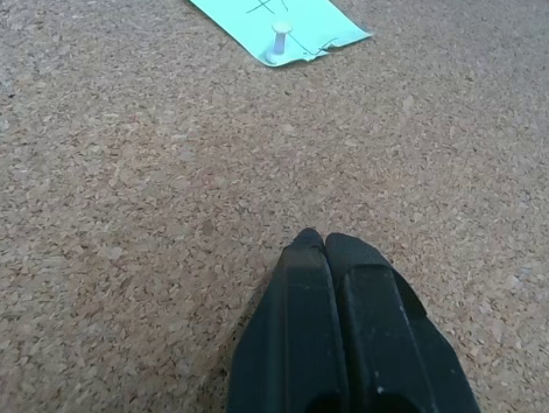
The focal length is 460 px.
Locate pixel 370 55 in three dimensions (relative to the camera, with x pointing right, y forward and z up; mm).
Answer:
(35, 169, 56)

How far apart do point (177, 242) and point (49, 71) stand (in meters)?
0.070

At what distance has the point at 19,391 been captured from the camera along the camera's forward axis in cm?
8.0

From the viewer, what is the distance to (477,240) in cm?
12.0

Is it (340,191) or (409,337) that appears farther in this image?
(340,191)

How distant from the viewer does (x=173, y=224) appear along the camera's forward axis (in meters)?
0.107

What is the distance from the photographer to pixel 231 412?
63mm

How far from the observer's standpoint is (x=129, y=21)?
0.516ft

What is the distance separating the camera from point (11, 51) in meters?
0.137

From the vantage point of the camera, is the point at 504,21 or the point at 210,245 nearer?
the point at 210,245

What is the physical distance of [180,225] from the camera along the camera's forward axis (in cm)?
10.7

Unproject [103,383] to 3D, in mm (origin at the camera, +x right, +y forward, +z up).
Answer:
(-31, 83, -32)

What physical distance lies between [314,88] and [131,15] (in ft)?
0.224

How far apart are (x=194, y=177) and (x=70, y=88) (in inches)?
1.86

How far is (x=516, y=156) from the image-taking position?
14.6 centimetres

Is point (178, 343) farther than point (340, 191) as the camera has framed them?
No

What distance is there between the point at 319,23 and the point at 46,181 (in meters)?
0.117

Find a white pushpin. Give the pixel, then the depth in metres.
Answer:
(280, 36), 0.150 metres
